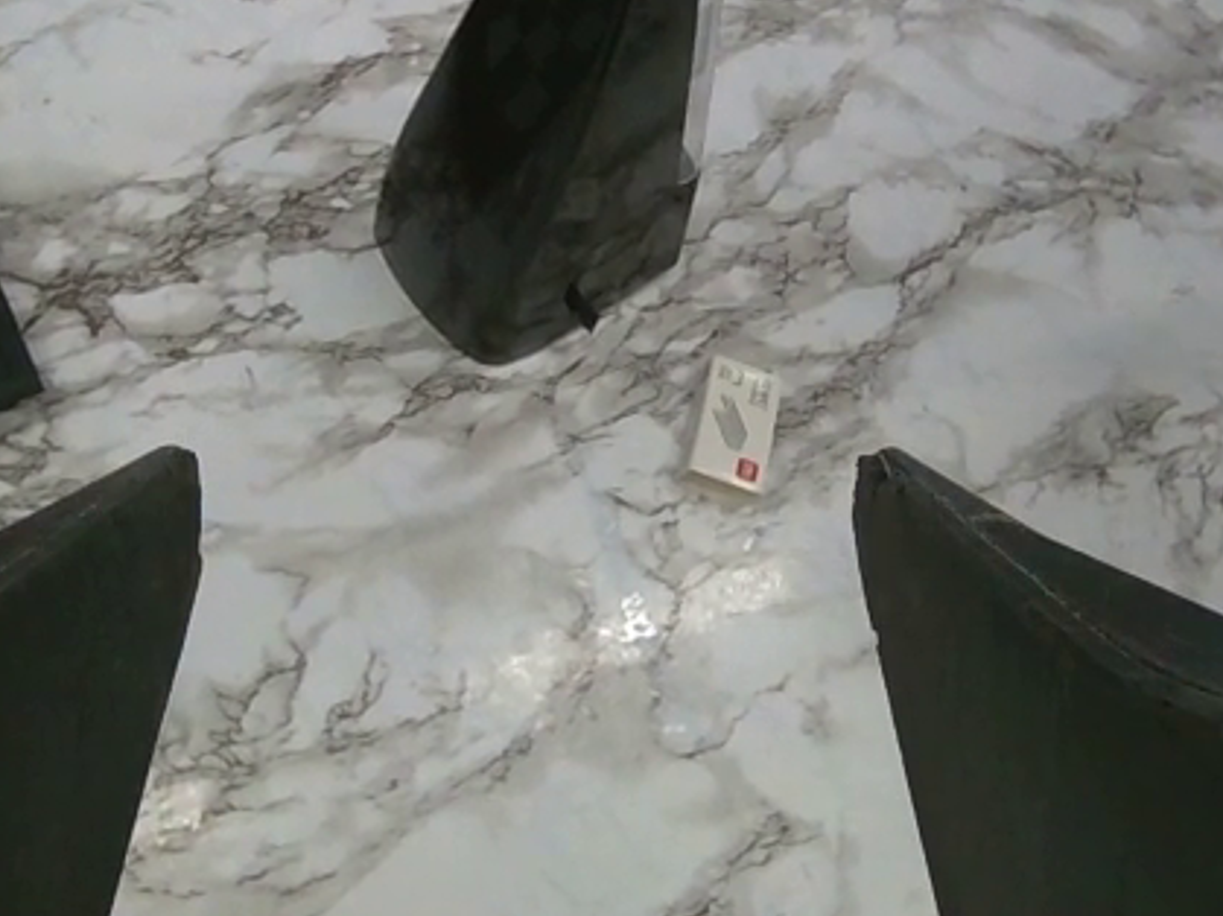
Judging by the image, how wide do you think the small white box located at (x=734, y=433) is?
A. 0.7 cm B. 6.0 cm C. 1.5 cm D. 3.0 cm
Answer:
D
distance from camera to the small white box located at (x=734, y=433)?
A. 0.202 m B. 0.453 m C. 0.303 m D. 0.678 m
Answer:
B
